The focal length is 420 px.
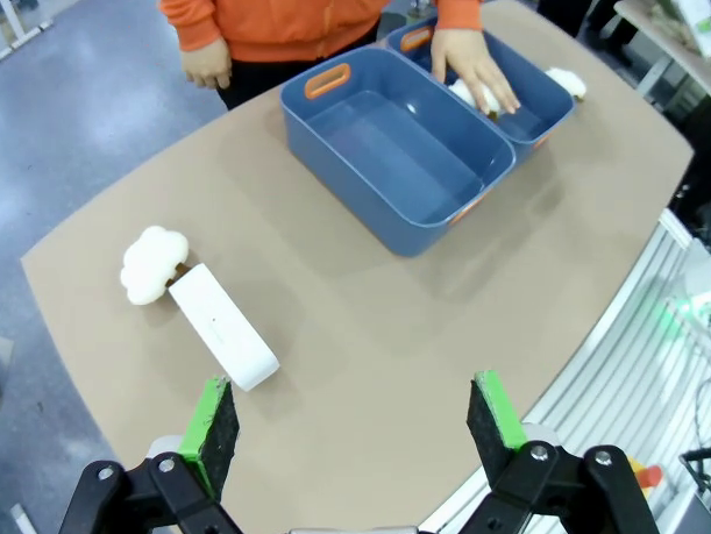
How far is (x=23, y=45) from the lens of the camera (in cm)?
198.0

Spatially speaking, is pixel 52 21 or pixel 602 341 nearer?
pixel 602 341

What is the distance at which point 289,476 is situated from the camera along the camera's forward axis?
16.28 inches

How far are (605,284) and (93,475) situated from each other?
647 mm

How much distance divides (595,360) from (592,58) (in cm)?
69.6

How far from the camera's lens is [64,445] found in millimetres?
1194

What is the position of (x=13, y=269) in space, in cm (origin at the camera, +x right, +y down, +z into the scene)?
(-149.2, 0.3, 141.1)

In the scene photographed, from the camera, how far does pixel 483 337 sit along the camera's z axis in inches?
19.76

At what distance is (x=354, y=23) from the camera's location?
68.6 cm

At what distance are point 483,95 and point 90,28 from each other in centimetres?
272.9

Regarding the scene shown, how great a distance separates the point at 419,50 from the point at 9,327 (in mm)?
1789

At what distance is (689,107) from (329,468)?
335.3 cm

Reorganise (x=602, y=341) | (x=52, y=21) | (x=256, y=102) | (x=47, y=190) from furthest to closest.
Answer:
1. (x=52, y=21)
2. (x=47, y=190)
3. (x=602, y=341)
4. (x=256, y=102)

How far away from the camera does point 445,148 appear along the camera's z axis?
608mm

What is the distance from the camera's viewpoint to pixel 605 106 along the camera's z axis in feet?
2.411

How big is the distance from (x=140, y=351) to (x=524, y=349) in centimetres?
47.2

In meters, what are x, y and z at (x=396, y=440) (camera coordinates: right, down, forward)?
(0.046, 0.193, 0.442)

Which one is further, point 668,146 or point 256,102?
point 668,146

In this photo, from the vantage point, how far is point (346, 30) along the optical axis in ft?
2.310

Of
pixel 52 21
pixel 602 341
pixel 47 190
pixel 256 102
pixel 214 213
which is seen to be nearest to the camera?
pixel 214 213

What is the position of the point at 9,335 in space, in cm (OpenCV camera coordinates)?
(-142.6, 27.6, 130.7)

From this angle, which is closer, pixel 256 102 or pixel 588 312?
pixel 588 312

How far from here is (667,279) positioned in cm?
74.6
